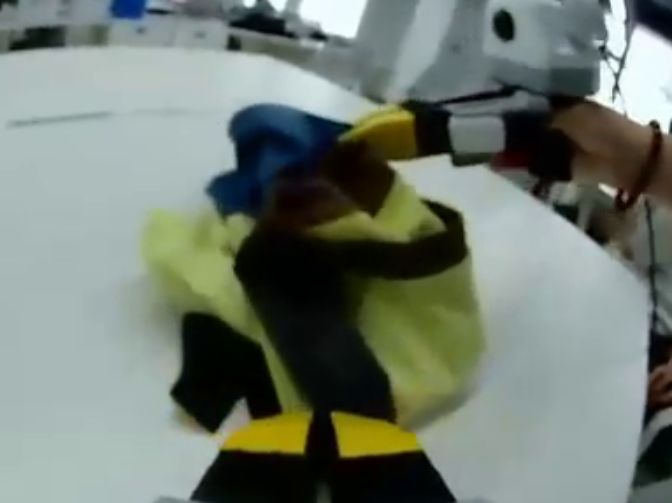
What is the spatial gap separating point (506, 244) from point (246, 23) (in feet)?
8.712

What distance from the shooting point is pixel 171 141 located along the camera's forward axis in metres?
0.346

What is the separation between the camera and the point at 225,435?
0.417 feet

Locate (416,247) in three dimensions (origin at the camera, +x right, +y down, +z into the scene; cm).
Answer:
(3.4, -0.2, 15.5)

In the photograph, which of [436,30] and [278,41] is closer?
[278,41]

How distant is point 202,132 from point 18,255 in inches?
10.55

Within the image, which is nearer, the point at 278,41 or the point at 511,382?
the point at 511,382

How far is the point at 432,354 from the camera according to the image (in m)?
0.161

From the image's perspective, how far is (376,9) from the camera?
3.723m

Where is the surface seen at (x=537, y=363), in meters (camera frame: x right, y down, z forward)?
(0.140, 0.076, 0.221)

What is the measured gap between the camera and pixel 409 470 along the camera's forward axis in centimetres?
7.4

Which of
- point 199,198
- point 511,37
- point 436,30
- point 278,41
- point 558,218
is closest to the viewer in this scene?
point 511,37

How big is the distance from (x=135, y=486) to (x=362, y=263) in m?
0.123

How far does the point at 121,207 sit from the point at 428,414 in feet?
0.757

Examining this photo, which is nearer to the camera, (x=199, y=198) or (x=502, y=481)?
(x=502, y=481)

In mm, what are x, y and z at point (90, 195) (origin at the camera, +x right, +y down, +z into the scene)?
(-179, -42, 228)

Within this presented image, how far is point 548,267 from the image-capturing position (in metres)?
0.369

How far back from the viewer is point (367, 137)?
21.0 centimetres

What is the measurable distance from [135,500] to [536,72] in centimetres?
28.1

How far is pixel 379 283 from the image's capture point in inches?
6.15

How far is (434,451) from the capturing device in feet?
0.484

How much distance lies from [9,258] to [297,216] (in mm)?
173

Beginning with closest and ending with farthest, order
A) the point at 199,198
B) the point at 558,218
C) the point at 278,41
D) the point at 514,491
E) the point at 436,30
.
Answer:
the point at 514,491 < the point at 199,198 < the point at 558,218 < the point at 278,41 < the point at 436,30
